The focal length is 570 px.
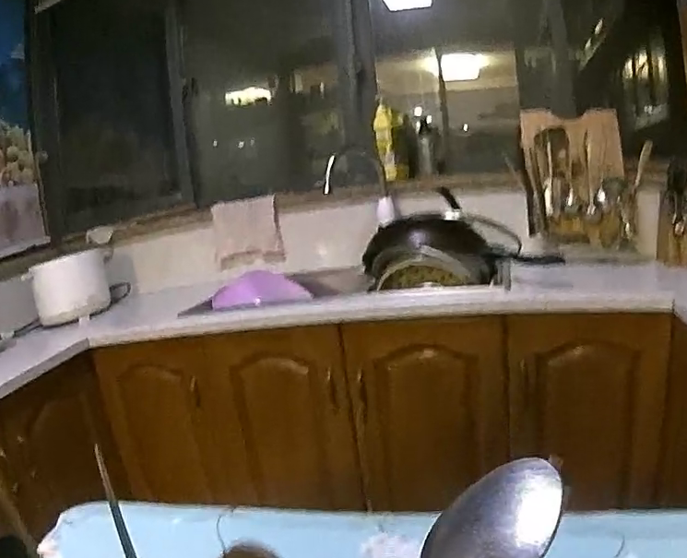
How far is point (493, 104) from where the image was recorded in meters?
1.715

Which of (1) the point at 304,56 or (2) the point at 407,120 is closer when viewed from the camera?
(2) the point at 407,120

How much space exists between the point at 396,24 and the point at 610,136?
0.806 meters

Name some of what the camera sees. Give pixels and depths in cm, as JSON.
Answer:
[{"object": "metal spoon", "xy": [491, 536], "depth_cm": 9.4}, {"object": "wok", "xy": [441, 255], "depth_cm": 124.0}]

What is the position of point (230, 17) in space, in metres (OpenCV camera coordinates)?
(-0.426, -0.988, 1.919)

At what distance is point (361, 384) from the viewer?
123.7 cm

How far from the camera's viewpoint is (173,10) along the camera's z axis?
6.390 feet

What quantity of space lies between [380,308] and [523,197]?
61.5 centimetres

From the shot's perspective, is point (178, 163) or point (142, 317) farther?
point (178, 163)

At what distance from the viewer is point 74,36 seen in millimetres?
2066

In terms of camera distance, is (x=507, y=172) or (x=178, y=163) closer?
(x=507, y=172)

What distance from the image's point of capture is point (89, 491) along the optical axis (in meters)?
1.326

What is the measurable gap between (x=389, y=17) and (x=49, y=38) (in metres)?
1.442

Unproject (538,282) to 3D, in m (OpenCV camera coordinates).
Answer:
(0.434, -0.003, 1.230)

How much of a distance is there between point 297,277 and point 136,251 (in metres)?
0.643

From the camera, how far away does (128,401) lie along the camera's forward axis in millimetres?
1420

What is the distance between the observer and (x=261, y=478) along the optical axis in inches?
53.29

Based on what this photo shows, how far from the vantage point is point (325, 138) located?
188.1cm
